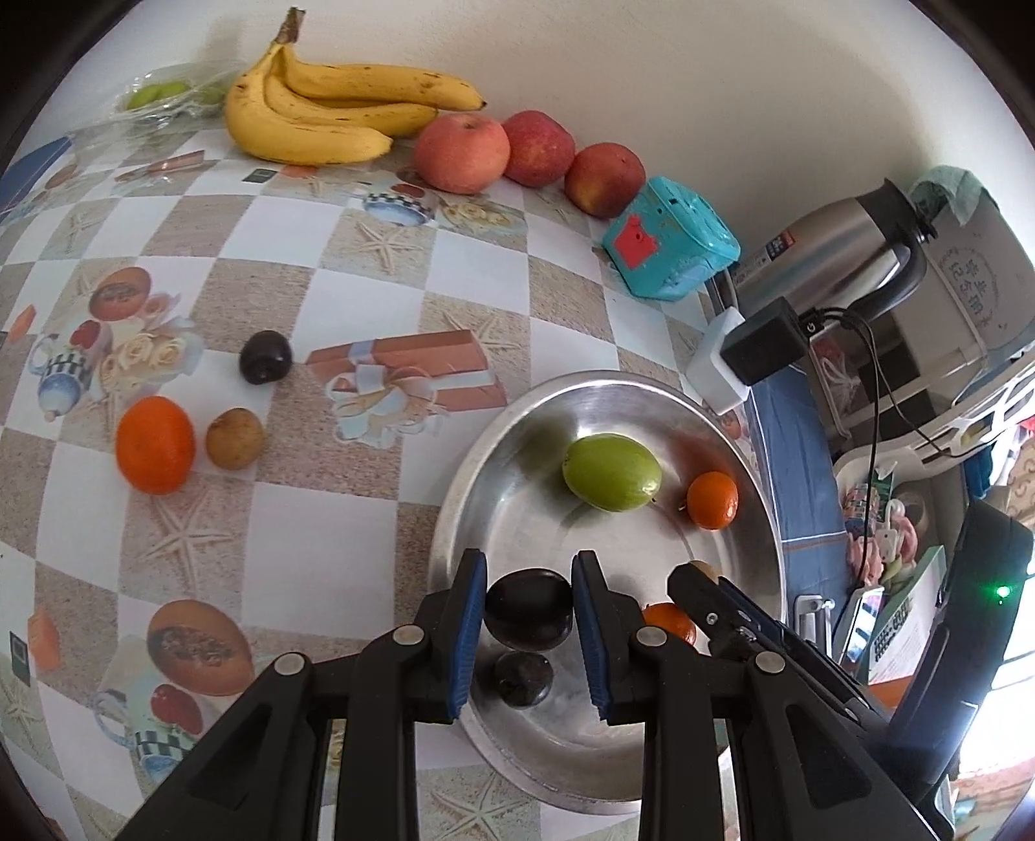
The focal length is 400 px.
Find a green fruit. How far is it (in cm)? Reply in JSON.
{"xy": [609, 471], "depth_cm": 18.7}
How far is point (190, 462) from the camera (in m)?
0.120
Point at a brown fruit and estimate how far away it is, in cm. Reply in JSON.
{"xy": [235, 439], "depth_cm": 12.6}
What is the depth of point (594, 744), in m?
0.162
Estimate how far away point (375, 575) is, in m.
0.154
